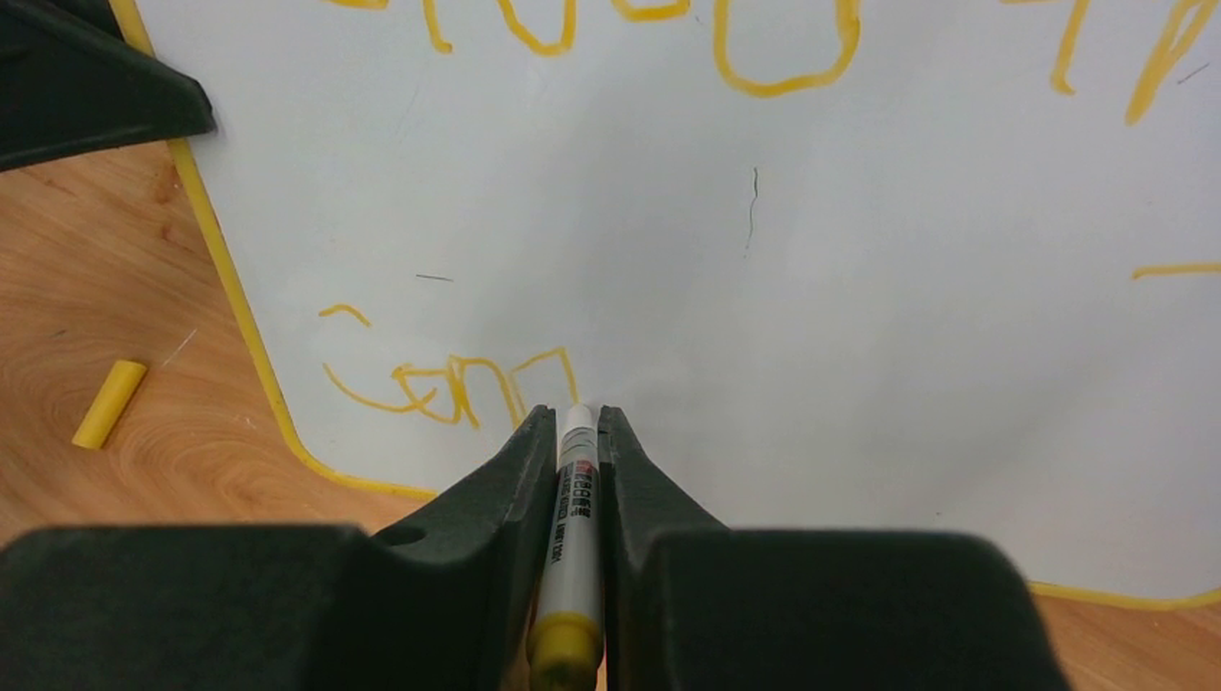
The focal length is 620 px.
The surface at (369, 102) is 15.1 cm above the table.
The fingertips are 12.7 cm off the table.
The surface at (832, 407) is 8.9 cm above the table.
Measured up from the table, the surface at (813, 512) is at 4.9 cm.
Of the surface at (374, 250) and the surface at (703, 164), the surface at (374, 250) is lower.
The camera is 27.5 cm above the table.
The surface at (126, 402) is 0.0 cm above the table.
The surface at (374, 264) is 11.2 cm above the table.
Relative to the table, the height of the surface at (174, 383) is 0.0 cm.
